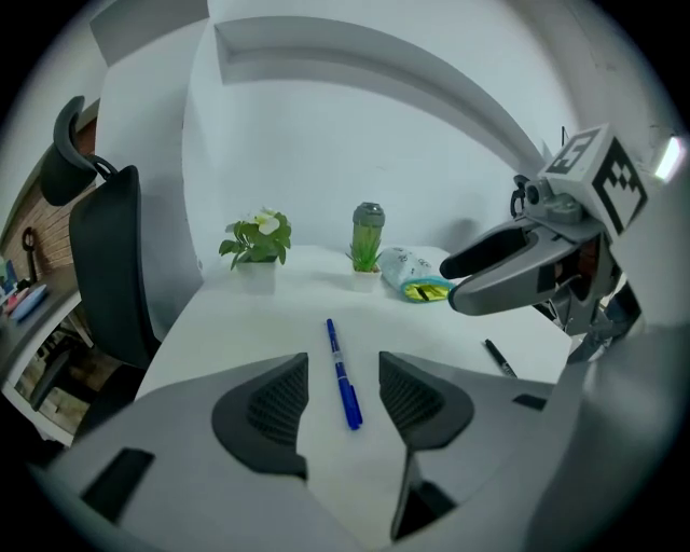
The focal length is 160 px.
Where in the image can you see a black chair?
[108,260]

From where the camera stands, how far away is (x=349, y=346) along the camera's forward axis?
19.7 centimetres

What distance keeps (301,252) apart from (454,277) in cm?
40.0

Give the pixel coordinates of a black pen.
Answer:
(498, 358)

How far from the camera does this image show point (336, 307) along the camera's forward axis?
0.264 m

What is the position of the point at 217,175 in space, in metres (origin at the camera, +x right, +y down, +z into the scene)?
(-0.416, -0.325, 0.403)

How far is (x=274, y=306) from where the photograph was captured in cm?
25.0

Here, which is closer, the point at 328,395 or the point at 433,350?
the point at 328,395

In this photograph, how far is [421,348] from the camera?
0.198 m

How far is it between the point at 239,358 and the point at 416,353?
220 millimetres

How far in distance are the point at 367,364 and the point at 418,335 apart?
96mm

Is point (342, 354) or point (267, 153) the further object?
point (267, 153)

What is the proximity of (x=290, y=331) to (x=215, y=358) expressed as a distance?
102mm

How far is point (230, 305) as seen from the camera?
0.772 feet

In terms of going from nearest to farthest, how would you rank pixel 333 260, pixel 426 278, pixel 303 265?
pixel 426 278
pixel 303 265
pixel 333 260

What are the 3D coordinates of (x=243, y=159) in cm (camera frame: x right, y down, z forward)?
(-33.3, -38.0, 41.8)

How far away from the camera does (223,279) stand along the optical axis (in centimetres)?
29.9

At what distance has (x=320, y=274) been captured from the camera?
0.362 meters

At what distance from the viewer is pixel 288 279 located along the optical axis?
1.077 ft
